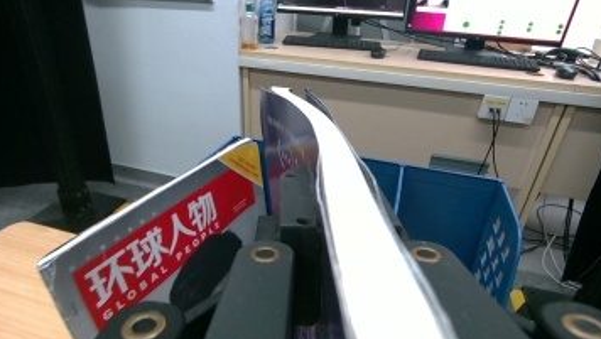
What's the distance from my viewpoint to the spot at pixel (220, 144)? Round it.
1.7 metres.
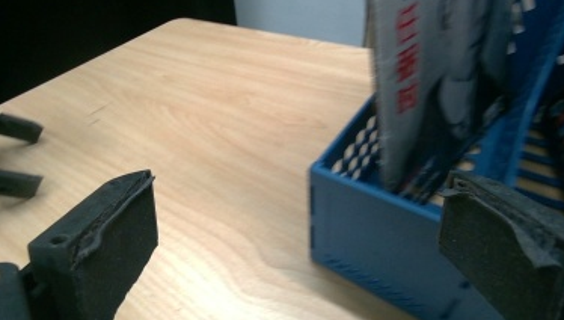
What's the distance from my viewpoint to the spot at pixel (53, 162)? Round it.
0.3 metres.
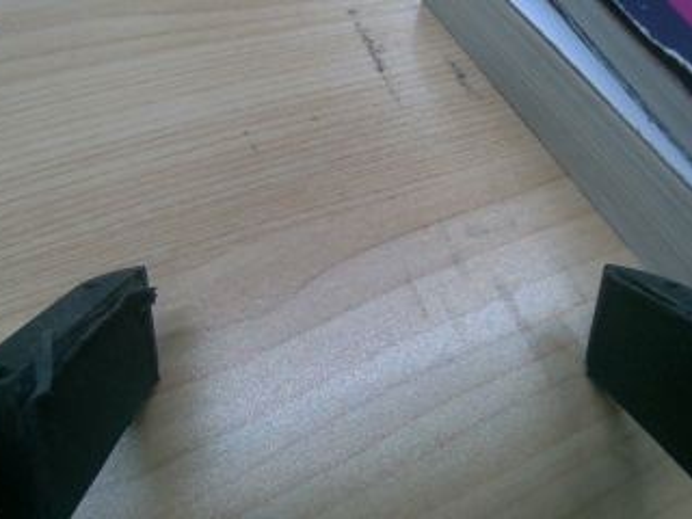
What's the distance from my viewpoint to the spot at pixel (325, 366)? Round it.
0.1 metres.
